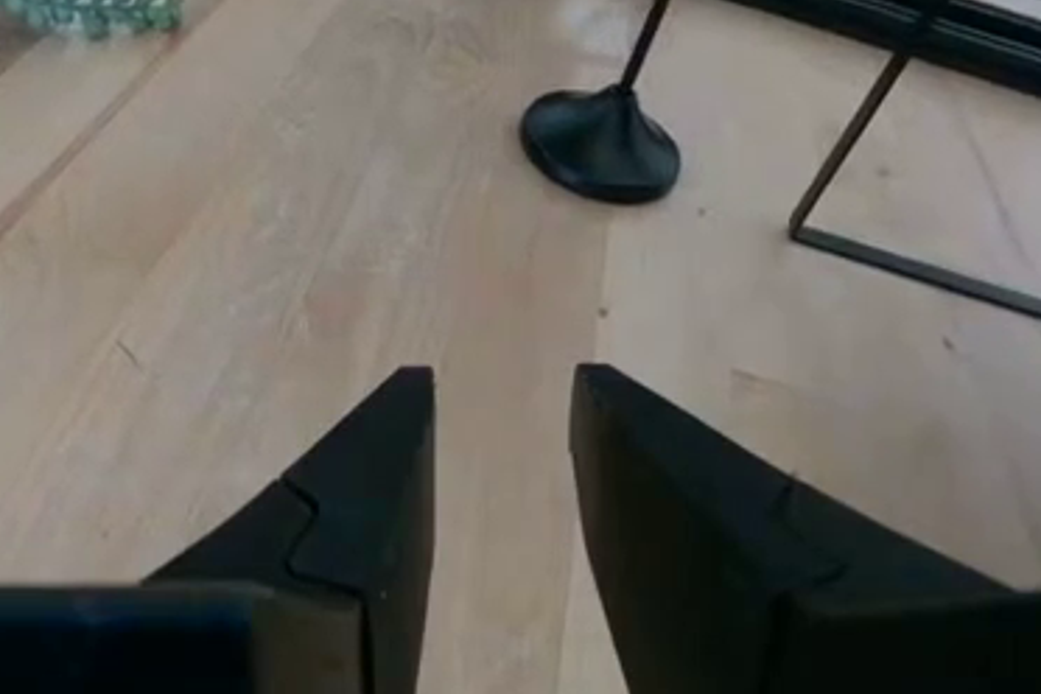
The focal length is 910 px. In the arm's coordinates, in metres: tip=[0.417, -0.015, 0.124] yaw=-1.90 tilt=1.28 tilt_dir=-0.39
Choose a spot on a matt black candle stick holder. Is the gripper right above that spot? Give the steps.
Matt black candle stick holder: pixel (603, 149)
Going straight down, the gripper lands: below the picture
Gap right in the picture ≈ 0.086 m
Gap up in the picture ≈ 0.242 m
Picture right, in the arm's axes = (cos(yaw), sin(yaw)) = (cos(-1.90), sin(-1.90)) = (-0.323, -0.946)
Picture up, in the arm's axes = (-sin(yaw), cos(yaw)) = (0.946, -0.323)
Move = gap right × picture right + gap up × picture up = 0.086 × (-0.323, -0.946) + 0.242 × (0.946, -0.323) = (0.201, -0.160) m
Goal = tip + move = (0.417, -0.015) + (0.201, -0.160) = (0.618, -0.175) m
Distance to move = √(0.201² + (-0.160)²) = 0.257 m
Lined up (within 0.02 m)? 0.257 ≥ 0.02, so no
